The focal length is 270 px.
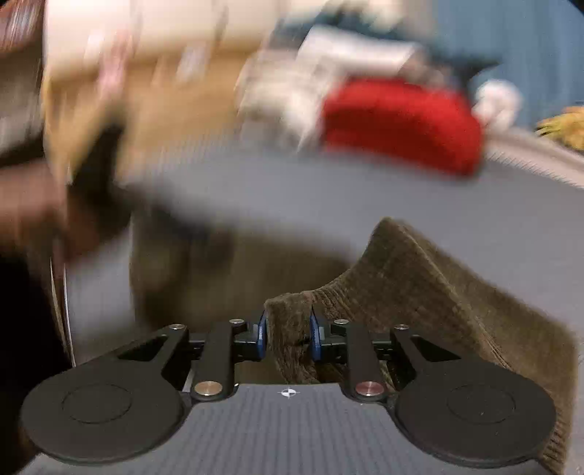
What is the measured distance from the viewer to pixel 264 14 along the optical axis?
3.948ft

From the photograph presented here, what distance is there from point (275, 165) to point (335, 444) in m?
0.798

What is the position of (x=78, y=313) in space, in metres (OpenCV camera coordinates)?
(-0.311, 0.100, 0.303)

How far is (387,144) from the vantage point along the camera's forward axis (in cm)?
78.1

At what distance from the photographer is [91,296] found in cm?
33.5

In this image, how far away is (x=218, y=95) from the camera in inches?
46.87

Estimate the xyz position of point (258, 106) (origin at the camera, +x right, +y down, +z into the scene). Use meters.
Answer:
(-0.144, -0.625, 1.115)

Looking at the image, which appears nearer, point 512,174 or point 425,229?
point 425,229

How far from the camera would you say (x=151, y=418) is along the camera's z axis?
0.141ft

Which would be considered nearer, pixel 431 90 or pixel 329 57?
pixel 431 90

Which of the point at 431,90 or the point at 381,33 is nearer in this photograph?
the point at 431,90

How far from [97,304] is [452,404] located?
0.423 meters

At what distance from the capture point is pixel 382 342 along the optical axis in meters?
0.088

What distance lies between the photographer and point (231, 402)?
53 millimetres

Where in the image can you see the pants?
[419,277]

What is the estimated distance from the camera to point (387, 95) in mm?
670

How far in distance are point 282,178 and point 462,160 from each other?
1.656 ft

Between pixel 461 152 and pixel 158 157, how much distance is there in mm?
1191
